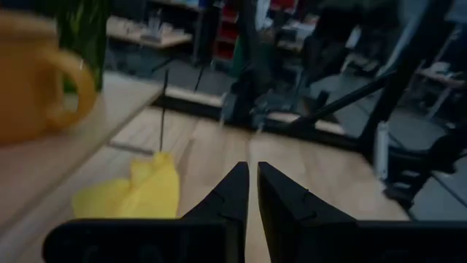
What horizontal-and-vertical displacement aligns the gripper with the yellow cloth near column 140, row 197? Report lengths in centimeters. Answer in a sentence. Shift 14.3 centimeters to the left and 14.0 centimeters down.
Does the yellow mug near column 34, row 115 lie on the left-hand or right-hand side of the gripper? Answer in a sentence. I'm going with left.
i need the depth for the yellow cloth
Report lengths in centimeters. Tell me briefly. Close to 33.0 centimeters.
